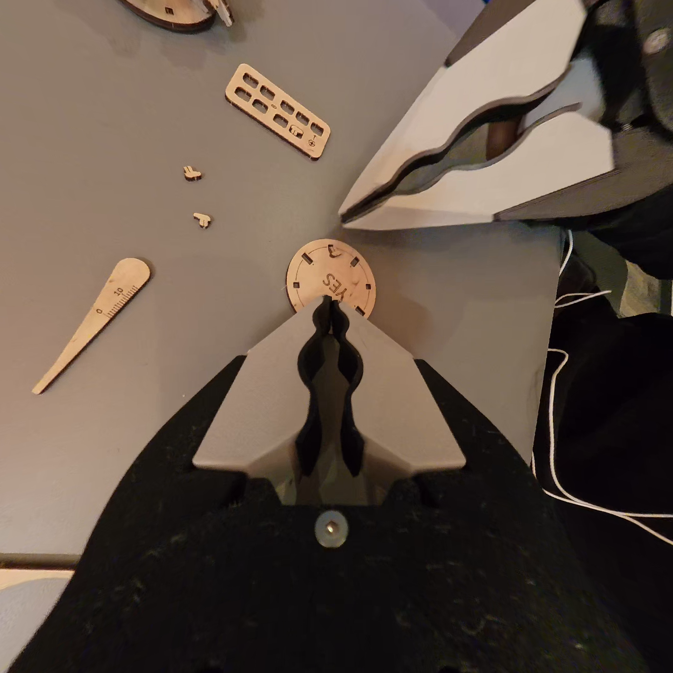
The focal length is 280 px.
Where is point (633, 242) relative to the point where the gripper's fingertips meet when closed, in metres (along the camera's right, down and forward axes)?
(0.242, -0.062, 0.078)

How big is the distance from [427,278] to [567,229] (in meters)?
0.178

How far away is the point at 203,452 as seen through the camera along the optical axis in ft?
0.219

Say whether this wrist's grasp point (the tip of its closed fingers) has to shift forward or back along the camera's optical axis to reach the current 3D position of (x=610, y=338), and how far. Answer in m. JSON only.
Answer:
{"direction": "forward", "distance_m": 0.090}

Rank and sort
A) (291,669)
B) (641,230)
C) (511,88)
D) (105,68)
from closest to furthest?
(291,669), (511,88), (105,68), (641,230)

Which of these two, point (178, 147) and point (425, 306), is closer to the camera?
point (178, 147)

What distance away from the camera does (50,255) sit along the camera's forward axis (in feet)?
0.354

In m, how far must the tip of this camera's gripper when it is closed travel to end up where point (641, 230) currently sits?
0.250

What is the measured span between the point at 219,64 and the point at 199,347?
0.472 feet

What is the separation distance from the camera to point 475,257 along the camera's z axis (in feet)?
0.688

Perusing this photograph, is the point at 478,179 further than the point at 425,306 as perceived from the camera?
No

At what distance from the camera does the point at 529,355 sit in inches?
8.82

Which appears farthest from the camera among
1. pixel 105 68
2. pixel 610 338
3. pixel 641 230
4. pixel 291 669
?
pixel 610 338

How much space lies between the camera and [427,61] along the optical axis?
0.209m

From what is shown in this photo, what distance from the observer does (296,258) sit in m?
0.148

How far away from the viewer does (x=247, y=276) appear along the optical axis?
13.9cm

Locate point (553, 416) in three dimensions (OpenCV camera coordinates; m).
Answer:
(0.172, 0.064, 0.224)

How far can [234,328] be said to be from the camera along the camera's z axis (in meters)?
0.133

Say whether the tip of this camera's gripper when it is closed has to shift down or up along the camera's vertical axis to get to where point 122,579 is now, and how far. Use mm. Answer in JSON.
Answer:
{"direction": "down", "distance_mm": 53}

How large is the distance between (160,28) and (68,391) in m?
0.169

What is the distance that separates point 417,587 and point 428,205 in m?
0.122

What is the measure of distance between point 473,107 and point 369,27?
5.93 inches

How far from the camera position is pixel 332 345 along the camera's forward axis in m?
0.153

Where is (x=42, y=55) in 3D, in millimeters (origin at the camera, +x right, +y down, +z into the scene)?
(-118, -112, 113)

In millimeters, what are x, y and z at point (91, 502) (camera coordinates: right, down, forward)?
(-91, 62, 105)

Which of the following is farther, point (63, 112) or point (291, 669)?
point (63, 112)

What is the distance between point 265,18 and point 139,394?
0.684 feet
